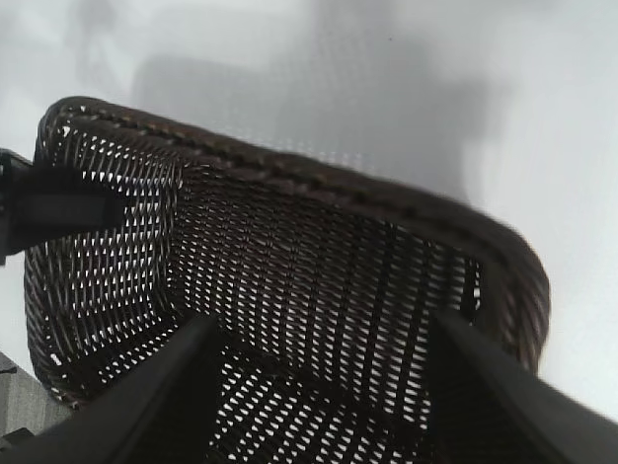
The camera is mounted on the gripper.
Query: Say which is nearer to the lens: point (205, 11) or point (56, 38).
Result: point (205, 11)
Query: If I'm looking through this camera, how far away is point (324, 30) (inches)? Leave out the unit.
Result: 13.4
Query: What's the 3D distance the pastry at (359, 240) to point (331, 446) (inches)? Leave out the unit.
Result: pastry not visible
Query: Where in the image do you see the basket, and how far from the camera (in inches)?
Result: (322, 220), 13.5 in
